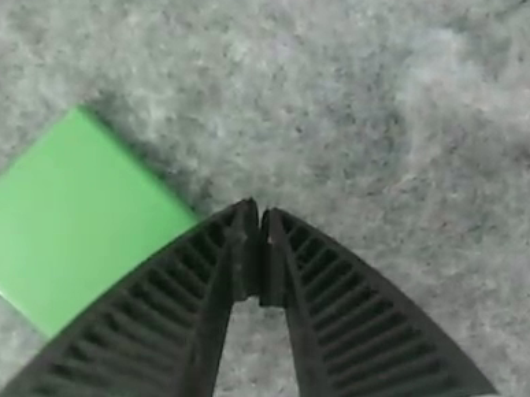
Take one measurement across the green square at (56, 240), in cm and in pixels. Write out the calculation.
True size ≈ 3.4 cm
Edge pixels: (1, 295), (136, 161)
Apparent size = √((136 − 1)² + (295 − 161)²) = 190 px
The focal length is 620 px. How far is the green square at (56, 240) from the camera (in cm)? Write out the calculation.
Distance = focal length × true size ÷ apparent size = 620 × 3.4 ÷ 190 = 11.1 cm
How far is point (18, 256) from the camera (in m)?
0.11
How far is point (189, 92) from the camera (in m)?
0.13
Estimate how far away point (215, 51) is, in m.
0.13
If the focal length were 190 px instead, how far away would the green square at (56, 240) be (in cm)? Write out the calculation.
Distance = focal length × true size ÷ apparent size = 190 × 3.4 ÷ 190 = 3.4 cm
